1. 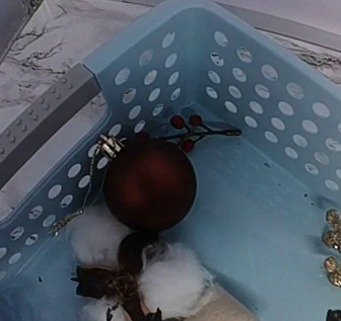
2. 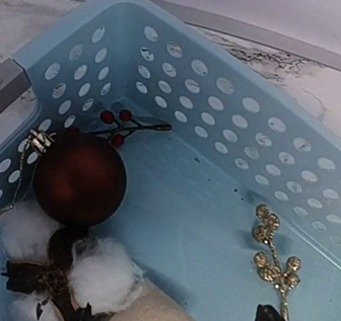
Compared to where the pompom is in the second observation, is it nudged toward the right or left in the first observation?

right

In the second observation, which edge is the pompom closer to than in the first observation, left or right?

left

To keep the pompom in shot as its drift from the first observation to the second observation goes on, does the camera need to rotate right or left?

left

